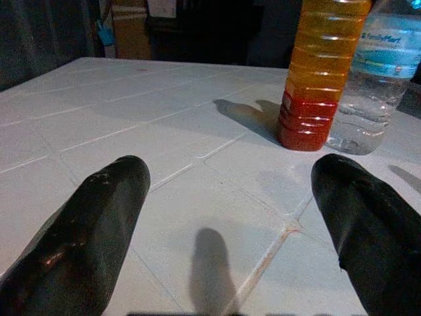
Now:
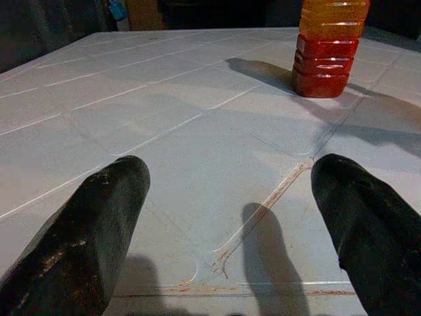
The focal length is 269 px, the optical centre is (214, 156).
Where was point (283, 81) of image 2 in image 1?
[268, 129]
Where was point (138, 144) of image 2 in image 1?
hidden
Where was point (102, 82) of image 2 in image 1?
[92, 118]
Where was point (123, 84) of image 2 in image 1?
[114, 122]
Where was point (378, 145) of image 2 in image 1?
hidden
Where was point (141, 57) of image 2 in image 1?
[130, 91]
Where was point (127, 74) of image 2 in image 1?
[117, 111]
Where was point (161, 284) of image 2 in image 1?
out of view
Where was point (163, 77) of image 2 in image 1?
[153, 117]
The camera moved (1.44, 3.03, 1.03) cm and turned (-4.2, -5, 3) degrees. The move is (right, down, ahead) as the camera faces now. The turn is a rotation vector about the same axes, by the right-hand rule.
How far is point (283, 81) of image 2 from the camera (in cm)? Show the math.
Same point in image 1: (268, 129)
Lens distortion: small
Without the rotation = (268, 129) rotated by (4.2, 5, -3) degrees = (292, 105)
Shift in y = 105 - 81 = 24 px
Pixels from centre = 105 - 156 = -51 px
Depth = (focal length · move down - pixels from centre · move ahead) / shift = (269 · 3.03 - (-51) · 1.03) / 24 = (815.07 - (-52.53)) / 24 = 867.6 / 24 = 36.1 cm
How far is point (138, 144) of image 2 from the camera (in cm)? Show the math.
Same point in image 1: hidden, so can't triangulate
Estimated depth ≈ 22.6 cm
